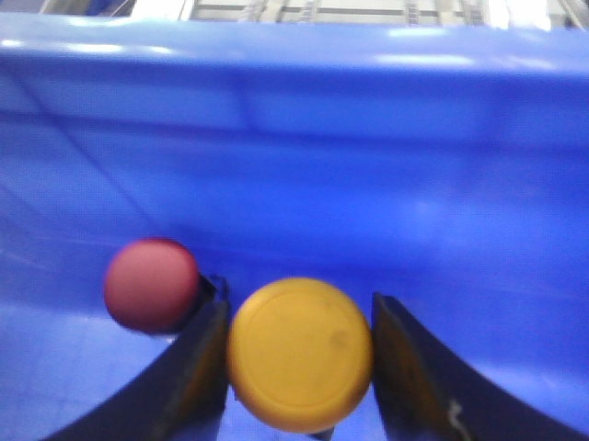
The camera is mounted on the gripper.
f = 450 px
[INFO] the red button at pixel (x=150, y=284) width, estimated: 38 mm
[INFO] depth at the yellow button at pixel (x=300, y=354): 108 mm
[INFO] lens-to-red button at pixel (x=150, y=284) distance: 179 mm
